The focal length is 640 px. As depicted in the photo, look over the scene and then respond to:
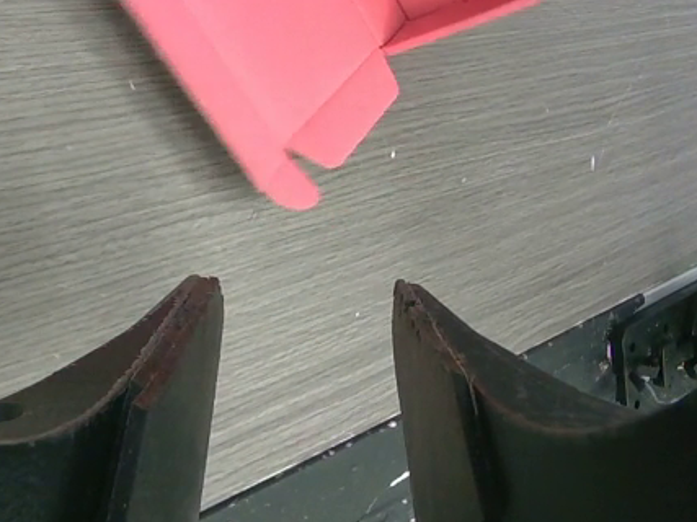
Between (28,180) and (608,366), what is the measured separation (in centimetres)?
36.5

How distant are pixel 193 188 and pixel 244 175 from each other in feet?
0.075

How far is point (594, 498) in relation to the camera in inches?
2.05

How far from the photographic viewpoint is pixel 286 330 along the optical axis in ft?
0.929

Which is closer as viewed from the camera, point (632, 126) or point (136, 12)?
point (136, 12)

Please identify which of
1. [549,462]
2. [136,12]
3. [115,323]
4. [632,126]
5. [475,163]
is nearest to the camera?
[549,462]

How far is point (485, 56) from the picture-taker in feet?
1.097

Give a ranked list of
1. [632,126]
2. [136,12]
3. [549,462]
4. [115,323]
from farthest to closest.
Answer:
[632,126] > [115,323] > [136,12] > [549,462]

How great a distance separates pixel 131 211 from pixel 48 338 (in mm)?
54

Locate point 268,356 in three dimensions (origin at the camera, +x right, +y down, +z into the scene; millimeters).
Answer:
(-35, 41, 279)

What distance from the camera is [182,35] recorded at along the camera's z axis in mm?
222

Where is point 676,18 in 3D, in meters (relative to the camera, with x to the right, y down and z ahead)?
(0.225, -0.166, 0.435)

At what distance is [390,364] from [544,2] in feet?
0.720

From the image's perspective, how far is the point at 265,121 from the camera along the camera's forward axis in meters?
0.254

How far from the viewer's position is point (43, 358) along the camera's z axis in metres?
0.225

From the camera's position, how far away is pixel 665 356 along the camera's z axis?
1.464 ft

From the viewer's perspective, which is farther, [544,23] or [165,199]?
[544,23]

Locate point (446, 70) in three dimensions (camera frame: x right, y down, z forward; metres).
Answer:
(0.049, -0.096, 0.319)

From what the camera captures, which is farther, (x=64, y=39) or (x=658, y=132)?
(x=658, y=132)

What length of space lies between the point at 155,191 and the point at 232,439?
0.110 meters

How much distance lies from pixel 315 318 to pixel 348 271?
27 millimetres

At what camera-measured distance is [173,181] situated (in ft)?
0.804

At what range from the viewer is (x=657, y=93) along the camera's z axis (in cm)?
43.0
